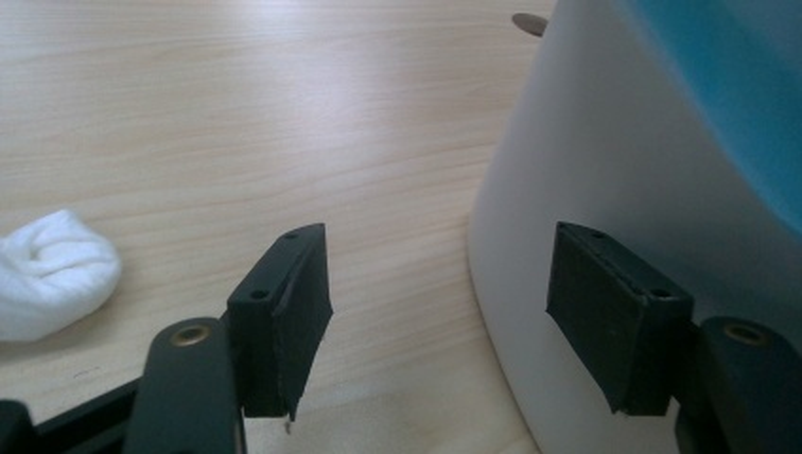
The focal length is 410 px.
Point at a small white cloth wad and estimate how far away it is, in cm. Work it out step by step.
Location: (52, 273)
Endpoints: (60, 210), (60, 330)
Size in pixels = 330 - 210 = 120 px
Physical size ~ 4.0 cm
Depth = focal length * physical size / size in pixels = 410 * 4.0 / 120 = 13.7 cm
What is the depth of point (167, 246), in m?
0.164
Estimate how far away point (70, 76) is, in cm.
21.6
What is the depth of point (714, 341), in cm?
6.2
